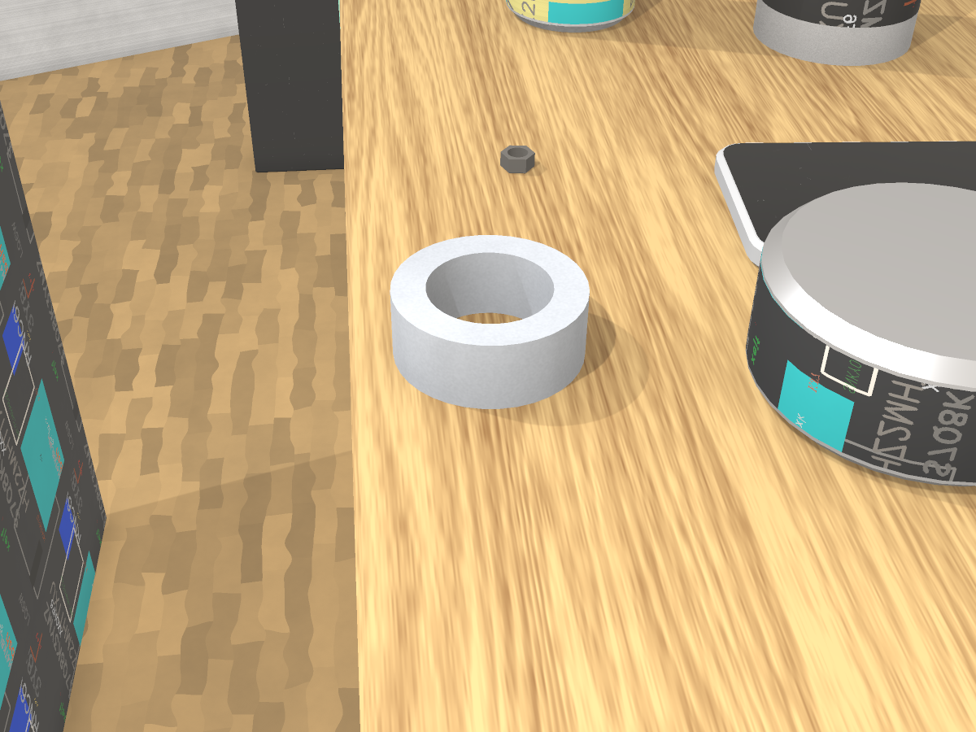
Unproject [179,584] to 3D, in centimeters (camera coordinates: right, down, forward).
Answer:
(-38.4, 27.2, 148.7)

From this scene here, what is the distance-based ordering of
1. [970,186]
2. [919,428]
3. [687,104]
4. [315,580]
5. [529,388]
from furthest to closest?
[315,580]
[687,104]
[970,186]
[529,388]
[919,428]

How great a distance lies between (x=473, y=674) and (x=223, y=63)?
2.702 meters

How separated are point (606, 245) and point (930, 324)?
11.3cm

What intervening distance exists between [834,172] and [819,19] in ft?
0.347

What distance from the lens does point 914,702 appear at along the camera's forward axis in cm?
22.2

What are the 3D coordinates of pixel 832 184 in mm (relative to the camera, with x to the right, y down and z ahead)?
(105, -55, 363)

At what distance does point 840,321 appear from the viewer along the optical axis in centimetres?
26.0

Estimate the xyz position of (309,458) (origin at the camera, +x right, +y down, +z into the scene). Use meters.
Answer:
(-0.250, 0.129, 1.676)

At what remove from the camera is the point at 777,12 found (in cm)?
45.8

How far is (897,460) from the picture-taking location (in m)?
0.264

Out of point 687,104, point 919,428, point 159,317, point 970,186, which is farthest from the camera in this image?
point 159,317

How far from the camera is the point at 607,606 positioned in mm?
240

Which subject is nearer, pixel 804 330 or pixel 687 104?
pixel 804 330

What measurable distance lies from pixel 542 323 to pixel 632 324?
4.2cm

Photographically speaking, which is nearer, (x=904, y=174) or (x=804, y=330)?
(x=804, y=330)

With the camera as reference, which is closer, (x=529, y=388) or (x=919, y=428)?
(x=919, y=428)

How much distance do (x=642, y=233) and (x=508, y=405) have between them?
92 mm

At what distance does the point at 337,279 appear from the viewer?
6.688 feet

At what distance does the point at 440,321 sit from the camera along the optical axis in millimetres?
285

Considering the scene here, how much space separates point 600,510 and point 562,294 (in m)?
0.059

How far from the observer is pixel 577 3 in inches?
18.37

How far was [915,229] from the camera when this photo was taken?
29.0cm
